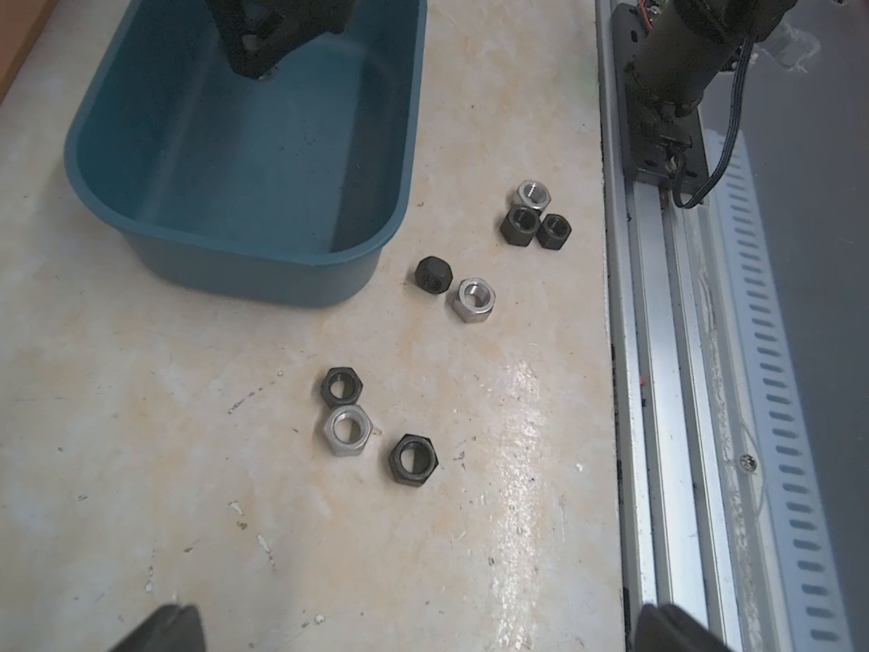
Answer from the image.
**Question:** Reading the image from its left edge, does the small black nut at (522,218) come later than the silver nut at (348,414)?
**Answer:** Yes.

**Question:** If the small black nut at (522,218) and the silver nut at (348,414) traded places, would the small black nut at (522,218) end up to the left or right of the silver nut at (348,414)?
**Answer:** Left.

